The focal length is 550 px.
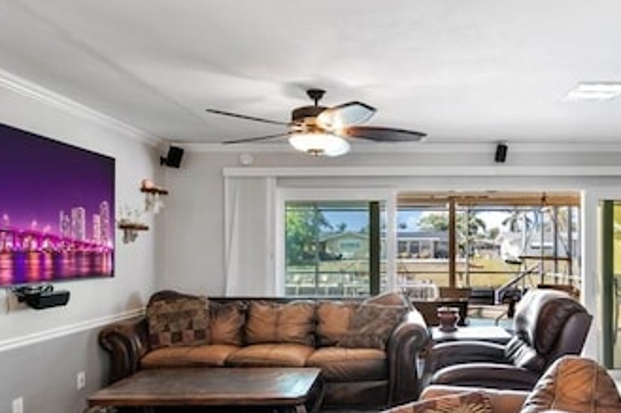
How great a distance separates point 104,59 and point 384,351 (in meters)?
2.89

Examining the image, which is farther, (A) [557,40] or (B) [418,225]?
(B) [418,225]

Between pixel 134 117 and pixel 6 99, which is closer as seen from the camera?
pixel 6 99

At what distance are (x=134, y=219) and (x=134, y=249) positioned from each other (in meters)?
0.28

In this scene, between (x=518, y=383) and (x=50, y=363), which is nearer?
(x=518, y=383)

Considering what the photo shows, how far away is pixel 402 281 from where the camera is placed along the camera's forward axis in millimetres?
7166

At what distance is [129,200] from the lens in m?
5.26

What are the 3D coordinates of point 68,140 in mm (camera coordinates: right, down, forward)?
(-1723, -471, 4445)

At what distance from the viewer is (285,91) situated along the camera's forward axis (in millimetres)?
3838

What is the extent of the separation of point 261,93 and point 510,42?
5.86ft

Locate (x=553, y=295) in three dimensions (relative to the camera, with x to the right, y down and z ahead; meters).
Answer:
(1.71, 0.62, 3.63)

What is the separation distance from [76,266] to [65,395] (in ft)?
3.01

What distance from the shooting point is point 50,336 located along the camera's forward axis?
4.12 metres

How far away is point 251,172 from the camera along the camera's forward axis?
19.0ft

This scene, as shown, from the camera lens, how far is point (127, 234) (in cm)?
518

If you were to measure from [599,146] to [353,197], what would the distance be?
258cm

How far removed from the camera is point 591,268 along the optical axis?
17.4 ft

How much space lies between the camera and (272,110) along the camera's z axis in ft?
14.4

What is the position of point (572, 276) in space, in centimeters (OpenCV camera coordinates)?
(356, 94, 698)

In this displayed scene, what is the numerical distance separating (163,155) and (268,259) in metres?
1.47

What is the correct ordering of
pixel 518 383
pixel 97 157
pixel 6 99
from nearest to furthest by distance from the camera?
pixel 518 383, pixel 6 99, pixel 97 157

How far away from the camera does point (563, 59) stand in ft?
9.66

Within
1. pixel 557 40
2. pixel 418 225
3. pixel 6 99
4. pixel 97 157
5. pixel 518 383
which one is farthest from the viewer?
pixel 418 225
